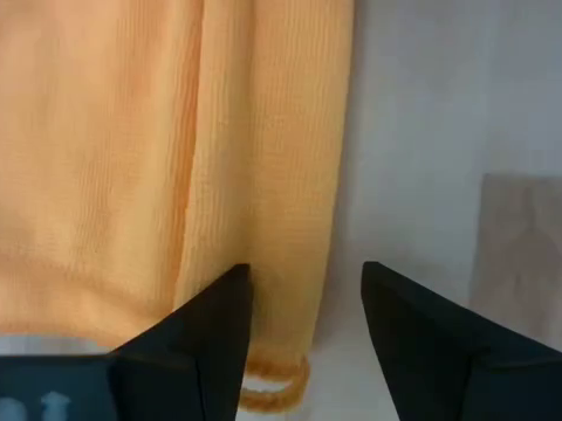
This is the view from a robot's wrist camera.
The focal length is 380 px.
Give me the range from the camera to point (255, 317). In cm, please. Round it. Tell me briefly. Maybe 11 centimetres.
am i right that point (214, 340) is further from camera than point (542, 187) No
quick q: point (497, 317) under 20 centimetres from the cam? Yes
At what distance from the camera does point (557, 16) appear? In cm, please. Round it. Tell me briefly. It's roughly 10 centimetres from the lens.
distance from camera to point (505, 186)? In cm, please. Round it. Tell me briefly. The camera is 11 centimetres from point (505, 186).
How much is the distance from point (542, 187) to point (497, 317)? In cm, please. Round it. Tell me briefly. I'd say 4 centimetres.
